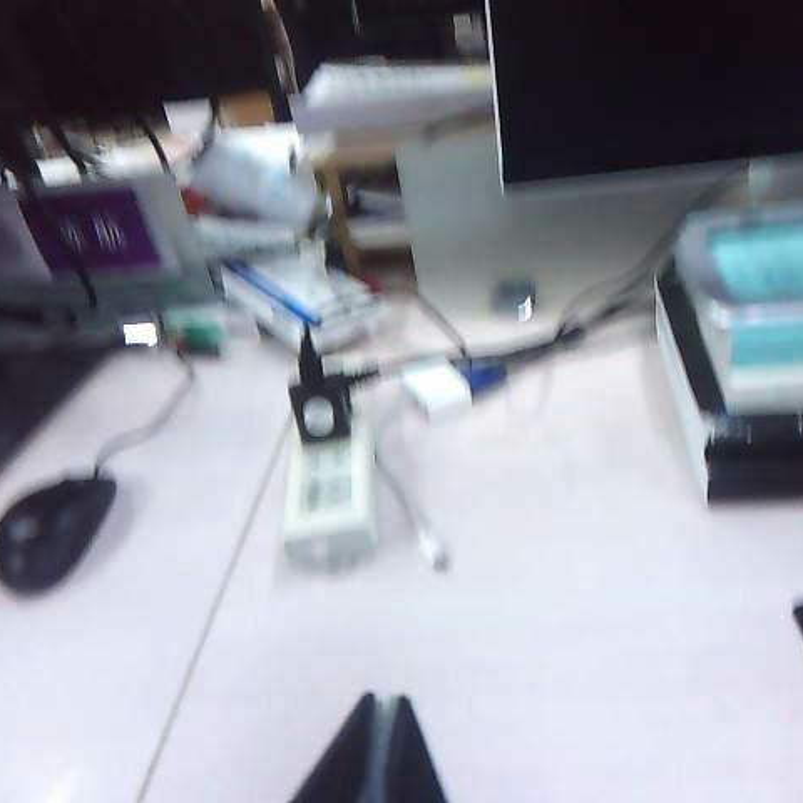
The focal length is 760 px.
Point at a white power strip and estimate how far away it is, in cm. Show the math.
Position in the image: (328, 526)
Opposite edges: (286, 491), (372, 491)
Size in the image = 372 − 286 = 86 px
Actual size ≈ 5.8 cm
Depth = focal length × actual size ÷ size in the image = 760 × 5.8 ÷ 86 = 51.3 cm
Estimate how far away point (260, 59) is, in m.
0.665
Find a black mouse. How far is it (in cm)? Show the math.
Position in the image: (46, 531)
Opposite edges: (6, 585), (82, 479)
Size in the image = √((82 − 6)² + (585 − 479)²) = 130 px
Actual size ≈ 8.5 cm
Depth = focal length × actual size ÷ size in the image = 760 × 8.5 ÷ 130 = 49.7 cm
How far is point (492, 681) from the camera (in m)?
0.406
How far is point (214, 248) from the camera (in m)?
0.738
